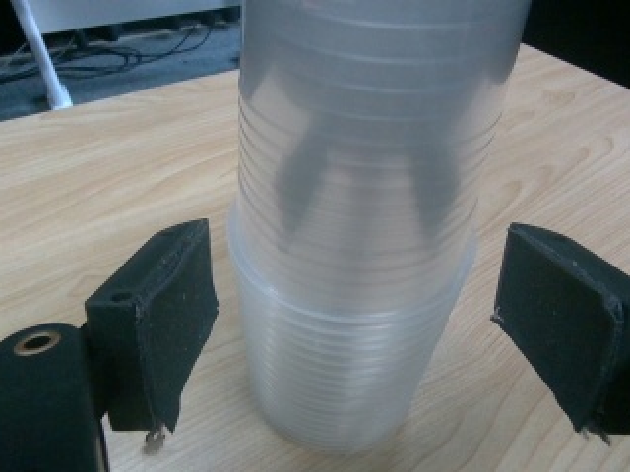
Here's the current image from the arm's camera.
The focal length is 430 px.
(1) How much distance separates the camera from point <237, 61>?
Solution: Approximately 70.3 in.
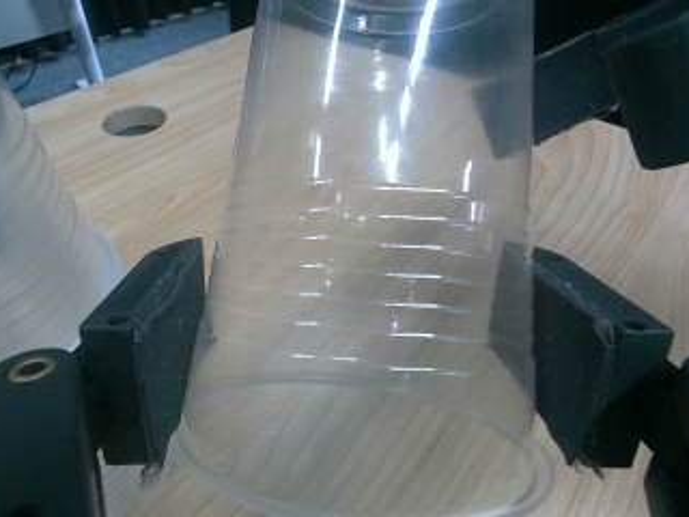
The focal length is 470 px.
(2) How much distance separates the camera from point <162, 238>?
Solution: Approximately 10.4 in.
